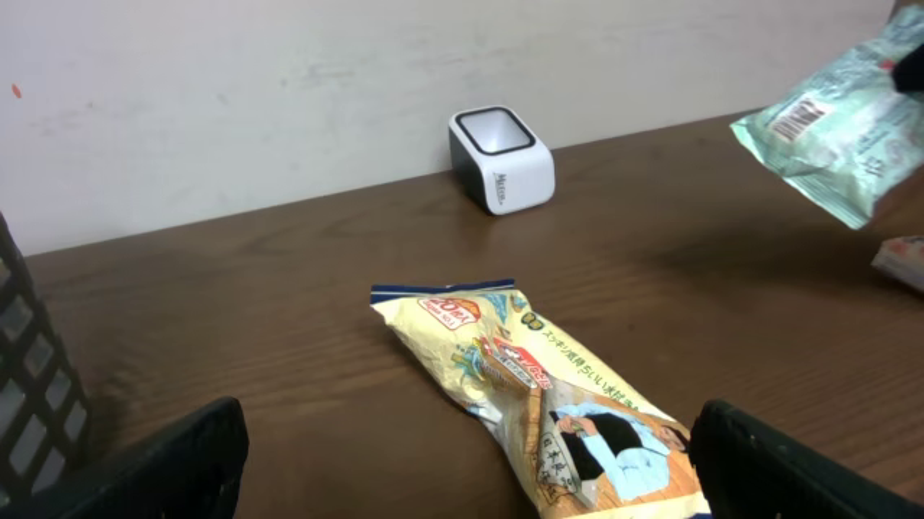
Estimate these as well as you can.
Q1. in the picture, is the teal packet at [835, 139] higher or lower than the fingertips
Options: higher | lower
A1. higher

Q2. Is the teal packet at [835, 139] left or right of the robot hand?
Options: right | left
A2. right

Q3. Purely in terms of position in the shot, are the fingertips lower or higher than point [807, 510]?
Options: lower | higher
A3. higher

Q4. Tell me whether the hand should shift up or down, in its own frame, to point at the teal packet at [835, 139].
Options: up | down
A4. up

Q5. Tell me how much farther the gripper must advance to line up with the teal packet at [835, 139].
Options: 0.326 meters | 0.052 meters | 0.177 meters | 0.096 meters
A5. 0.177 meters

